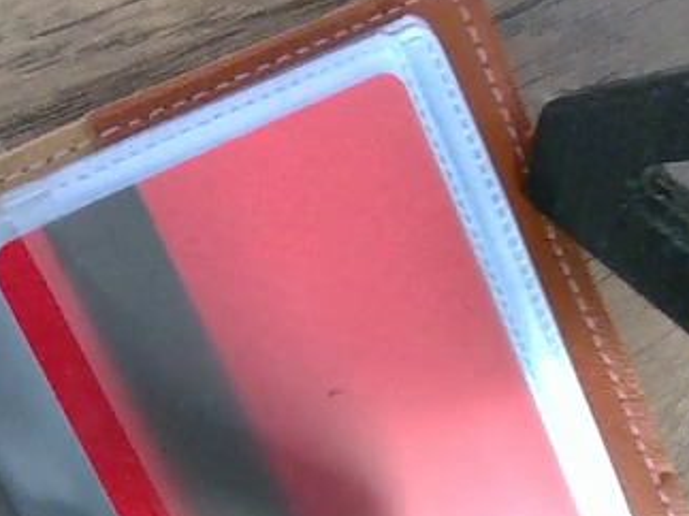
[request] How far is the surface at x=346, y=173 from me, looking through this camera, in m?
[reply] 0.101 meters
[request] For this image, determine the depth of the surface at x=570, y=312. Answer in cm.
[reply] 12.5 centimeters
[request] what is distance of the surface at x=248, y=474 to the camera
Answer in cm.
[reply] 9.3 centimeters
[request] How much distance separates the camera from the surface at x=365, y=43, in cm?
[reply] 10.6 centimeters
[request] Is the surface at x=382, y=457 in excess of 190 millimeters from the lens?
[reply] no
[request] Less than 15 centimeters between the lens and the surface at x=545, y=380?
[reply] yes
